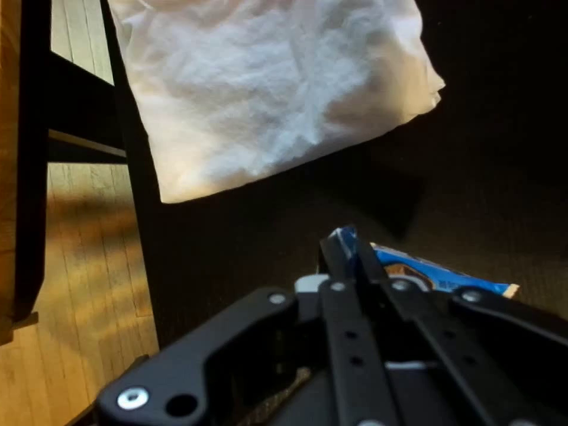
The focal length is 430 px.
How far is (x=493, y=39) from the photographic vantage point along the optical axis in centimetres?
36.5

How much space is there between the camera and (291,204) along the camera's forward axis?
0.390 m

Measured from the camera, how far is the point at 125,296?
1.185 metres

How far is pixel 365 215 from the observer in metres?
0.381

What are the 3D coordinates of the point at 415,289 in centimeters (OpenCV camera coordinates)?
(3.8, 2.2, 12.8)

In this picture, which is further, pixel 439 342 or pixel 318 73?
pixel 318 73

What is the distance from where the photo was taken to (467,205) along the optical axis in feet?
1.211

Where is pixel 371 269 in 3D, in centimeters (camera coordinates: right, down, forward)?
(2.9, 1.9, 14.4)

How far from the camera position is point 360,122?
0.367m

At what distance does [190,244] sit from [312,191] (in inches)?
4.86

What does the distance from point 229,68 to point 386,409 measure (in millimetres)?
360

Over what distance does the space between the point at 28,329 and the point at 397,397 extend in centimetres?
140.4

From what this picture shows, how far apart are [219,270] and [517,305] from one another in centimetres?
30.7

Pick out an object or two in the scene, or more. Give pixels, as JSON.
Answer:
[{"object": "candy bar", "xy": [447, 278]}]

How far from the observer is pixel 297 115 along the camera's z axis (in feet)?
1.226

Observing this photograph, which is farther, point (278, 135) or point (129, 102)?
point (129, 102)

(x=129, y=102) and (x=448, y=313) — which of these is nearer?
(x=448, y=313)

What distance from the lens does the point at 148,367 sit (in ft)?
0.306
